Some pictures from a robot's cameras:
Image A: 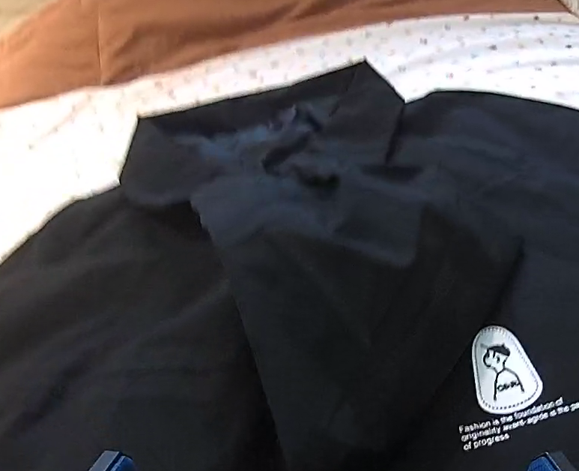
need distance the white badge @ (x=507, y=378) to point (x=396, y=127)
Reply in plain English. Somewhere around 18 cm.
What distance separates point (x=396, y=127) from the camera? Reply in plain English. I'd estimate 29 cm.
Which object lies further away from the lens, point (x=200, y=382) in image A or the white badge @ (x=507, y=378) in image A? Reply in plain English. The farther one is point (x=200, y=382) in image A.
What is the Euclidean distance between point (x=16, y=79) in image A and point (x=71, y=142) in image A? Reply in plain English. 15 cm or so.
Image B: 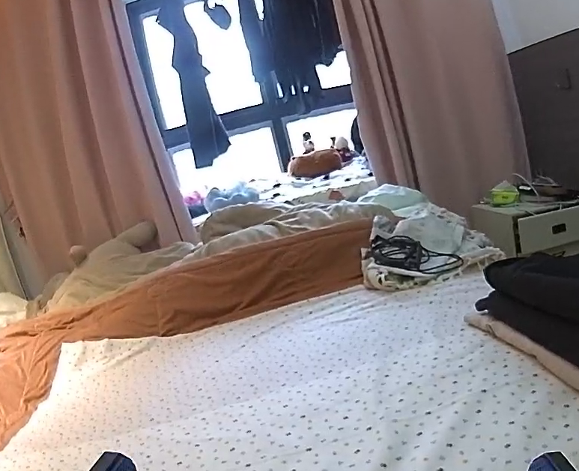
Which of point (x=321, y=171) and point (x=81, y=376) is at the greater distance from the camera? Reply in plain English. Point (x=321, y=171) is further.
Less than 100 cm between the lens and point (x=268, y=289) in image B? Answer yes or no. no
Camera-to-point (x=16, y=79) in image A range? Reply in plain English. Approximately 49 cm.
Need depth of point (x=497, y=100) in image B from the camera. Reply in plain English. Maybe 226 cm.
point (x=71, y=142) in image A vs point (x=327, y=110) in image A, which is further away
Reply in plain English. The farther one is point (x=71, y=142) in image A.
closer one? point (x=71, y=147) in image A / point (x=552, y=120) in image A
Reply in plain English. I'd say point (x=552, y=120) in image A.
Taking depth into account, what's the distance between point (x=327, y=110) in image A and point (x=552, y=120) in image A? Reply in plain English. Close to 15 cm.
